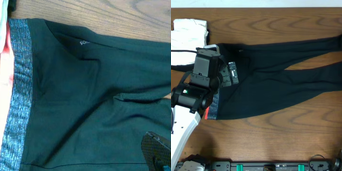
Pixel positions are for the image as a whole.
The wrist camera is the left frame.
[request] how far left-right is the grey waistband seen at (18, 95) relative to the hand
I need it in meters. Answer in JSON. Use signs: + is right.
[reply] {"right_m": -0.09}
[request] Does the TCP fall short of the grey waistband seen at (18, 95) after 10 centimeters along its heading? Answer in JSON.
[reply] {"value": true}
